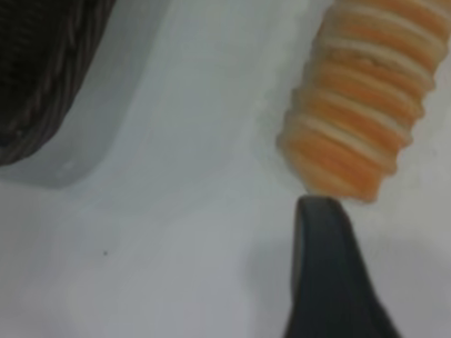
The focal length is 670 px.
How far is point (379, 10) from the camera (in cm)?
33.8
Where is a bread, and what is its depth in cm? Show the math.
Position in the image: (387, 29)
Edges: (315, 42), (433, 89)
Apparent span = √((433 − 315)² + (89 − 42)²) = 127 px
Physical span ≈ 6.2 cm
Depth = focal length × physical span ÷ apparent span = 670 × 6.2 ÷ 127 = 32.7 cm
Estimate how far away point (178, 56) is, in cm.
38.0
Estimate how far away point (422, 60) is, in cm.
33.6
